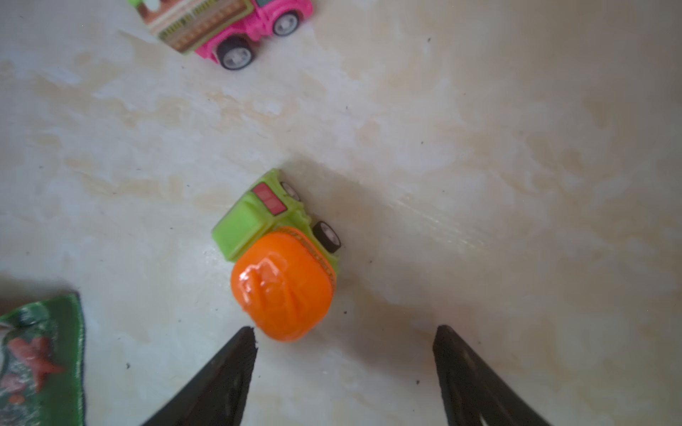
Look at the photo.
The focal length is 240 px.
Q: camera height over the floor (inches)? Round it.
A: The camera is at 4 inches.
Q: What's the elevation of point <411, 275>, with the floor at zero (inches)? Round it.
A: Its height is 0 inches.
